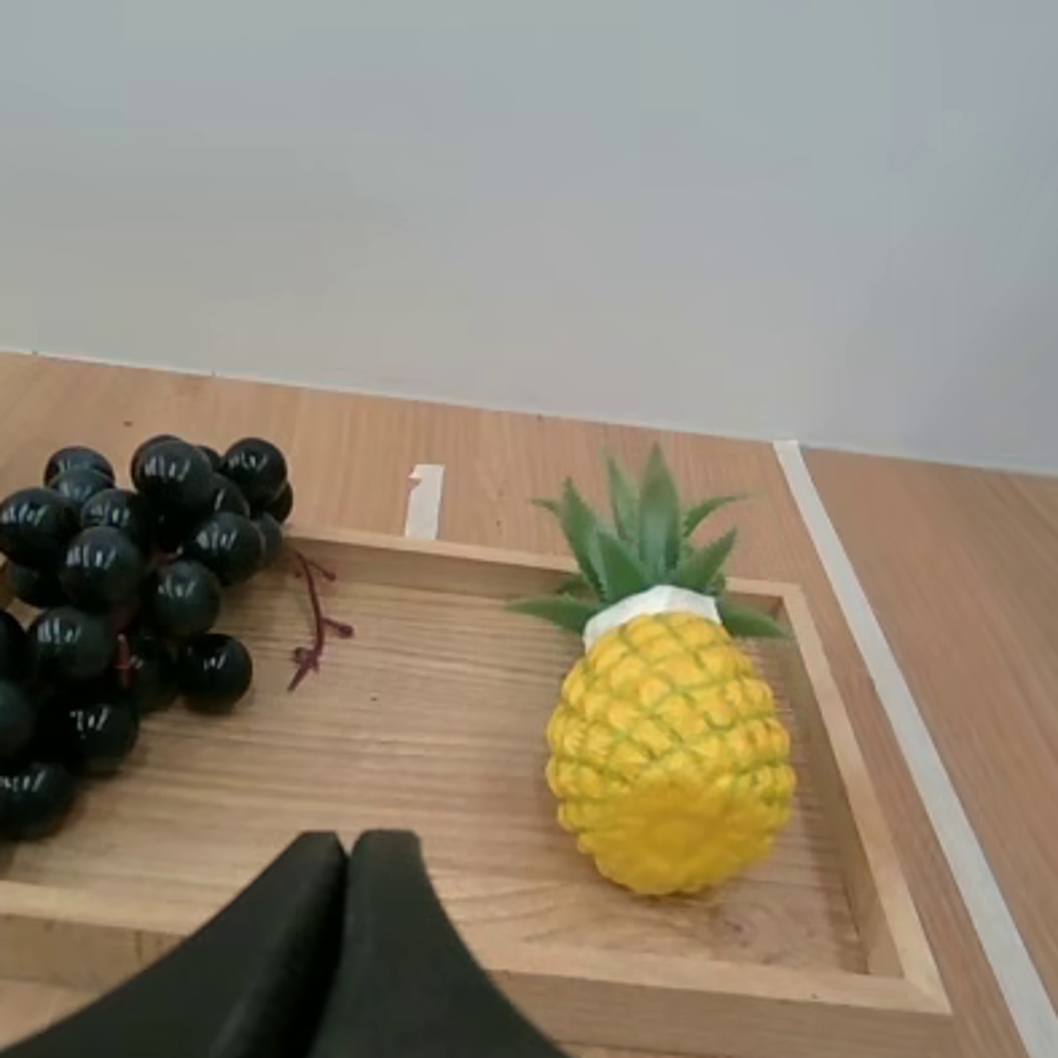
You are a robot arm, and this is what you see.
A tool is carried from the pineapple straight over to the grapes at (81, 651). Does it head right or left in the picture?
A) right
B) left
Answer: B
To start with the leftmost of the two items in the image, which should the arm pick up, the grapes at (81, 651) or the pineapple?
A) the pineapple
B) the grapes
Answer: B
